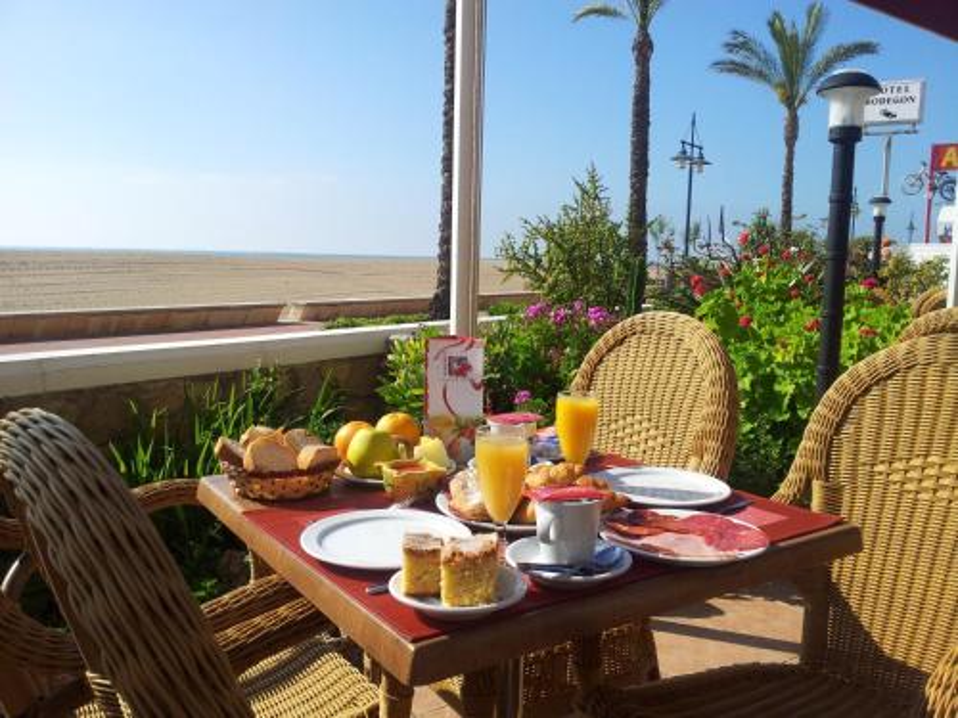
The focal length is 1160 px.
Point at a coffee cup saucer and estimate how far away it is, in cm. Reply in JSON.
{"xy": [564, 577], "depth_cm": 141.5}
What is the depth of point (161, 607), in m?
1.141
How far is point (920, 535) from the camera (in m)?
1.799
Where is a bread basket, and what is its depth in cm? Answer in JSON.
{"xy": [278, 483], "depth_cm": 173.2}
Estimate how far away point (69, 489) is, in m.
1.152
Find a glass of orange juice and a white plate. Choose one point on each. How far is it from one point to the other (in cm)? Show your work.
Glass of orange juice: at (501, 470), depth ≈ 156.9 cm
White plate: at (372, 537), depth ≈ 158.6 cm
Difference across the image ≈ 19.9 cm
Depth difference = 158.6 - 156.9 = 1.7 cm
Total distance = √(difference across the image² + depth difference²) = √(19.9² + 1.7²) = 20.0 cm
